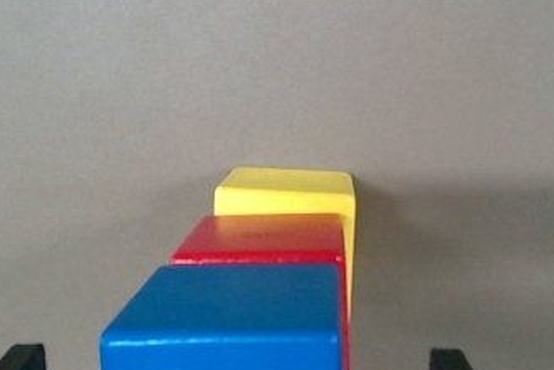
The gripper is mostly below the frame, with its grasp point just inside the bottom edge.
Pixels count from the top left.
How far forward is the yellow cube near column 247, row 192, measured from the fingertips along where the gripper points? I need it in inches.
2.6 in
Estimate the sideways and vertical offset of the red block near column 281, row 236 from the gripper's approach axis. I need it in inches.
0.4 in to the right, 1.0 in up
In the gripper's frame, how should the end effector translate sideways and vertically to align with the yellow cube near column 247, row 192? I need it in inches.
0.1 in to the left, 1.2 in up
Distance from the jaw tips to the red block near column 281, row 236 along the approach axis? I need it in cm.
3.1 cm
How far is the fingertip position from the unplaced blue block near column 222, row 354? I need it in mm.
38 mm
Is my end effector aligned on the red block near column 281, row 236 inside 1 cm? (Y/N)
N
